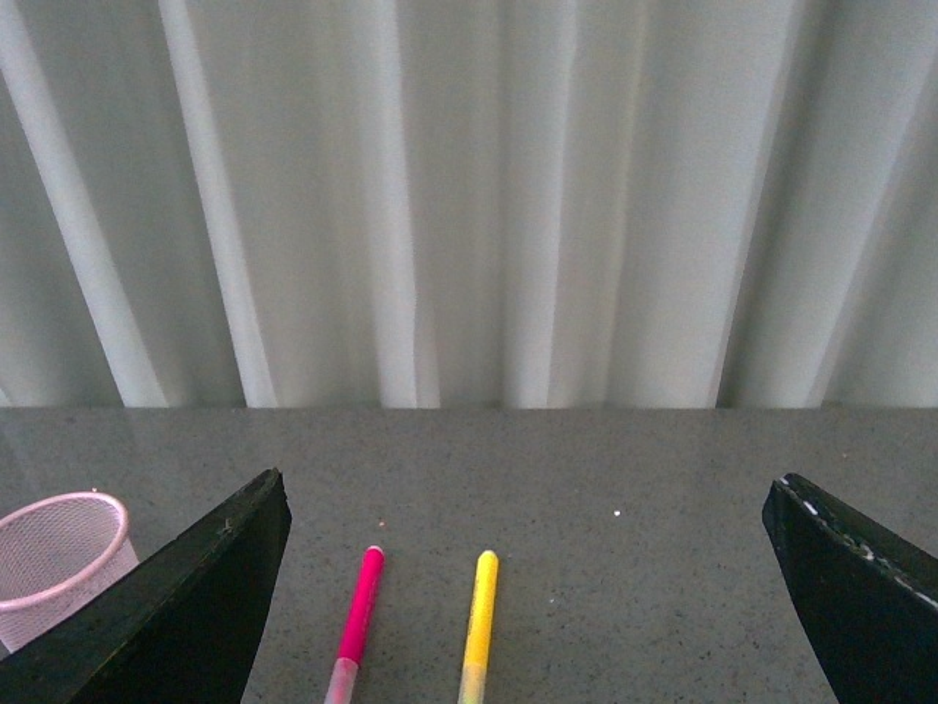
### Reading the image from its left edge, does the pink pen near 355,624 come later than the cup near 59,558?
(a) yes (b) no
(a) yes

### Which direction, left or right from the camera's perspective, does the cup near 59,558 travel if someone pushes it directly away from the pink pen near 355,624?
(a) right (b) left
(b) left

